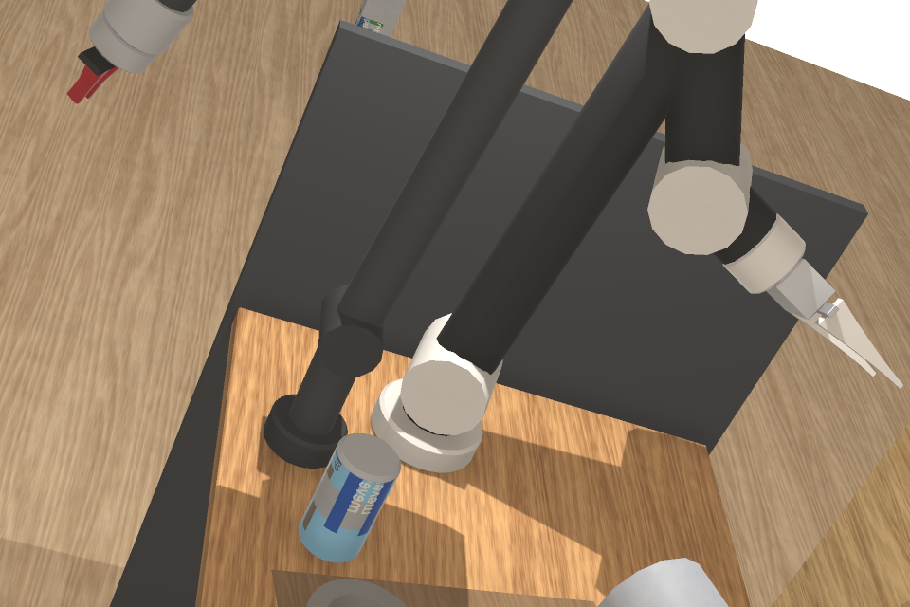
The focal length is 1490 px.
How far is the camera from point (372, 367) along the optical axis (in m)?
1.498

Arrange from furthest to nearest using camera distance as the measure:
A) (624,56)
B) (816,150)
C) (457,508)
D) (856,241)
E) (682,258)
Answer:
1. (816,150)
2. (856,241)
3. (682,258)
4. (457,508)
5. (624,56)

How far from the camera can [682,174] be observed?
1.420 m

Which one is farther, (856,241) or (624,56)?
(856,241)

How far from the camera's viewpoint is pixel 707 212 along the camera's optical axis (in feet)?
4.701

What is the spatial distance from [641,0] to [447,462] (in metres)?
4.443

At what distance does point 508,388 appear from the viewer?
1.830 metres

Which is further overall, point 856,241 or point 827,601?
point 856,241

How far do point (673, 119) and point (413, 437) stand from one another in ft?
1.497

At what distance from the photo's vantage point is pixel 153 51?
1.300 m

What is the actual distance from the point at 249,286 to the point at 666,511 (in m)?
0.556

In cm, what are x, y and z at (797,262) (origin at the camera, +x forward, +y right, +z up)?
(146.5, 33.7, 4.1)

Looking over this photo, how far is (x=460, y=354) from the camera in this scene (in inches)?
62.31

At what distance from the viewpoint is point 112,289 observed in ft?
10.122

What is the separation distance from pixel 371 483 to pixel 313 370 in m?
0.169

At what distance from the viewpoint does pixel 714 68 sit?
1376mm

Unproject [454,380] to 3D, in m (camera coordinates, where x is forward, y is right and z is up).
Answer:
(1.581, -0.001, -0.082)
